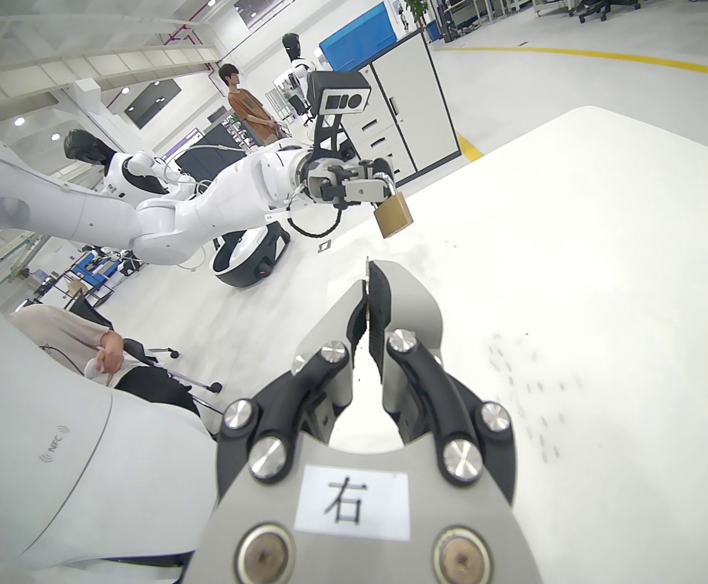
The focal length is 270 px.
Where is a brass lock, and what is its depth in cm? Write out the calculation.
Pixel: (391, 215)
Edges: (384, 200), (400, 230)
Apparent span = sqrt((400 - 384)**2 + (230 - 200)**2) = 34 px
True span ~ 3.4 cm
Distance from the camera = focal length * true span / apparent span = 270 * 3.4 / 34 = 27.0 cm
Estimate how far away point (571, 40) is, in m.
2.483
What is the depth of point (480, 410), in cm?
7.1
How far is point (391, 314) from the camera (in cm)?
9.5
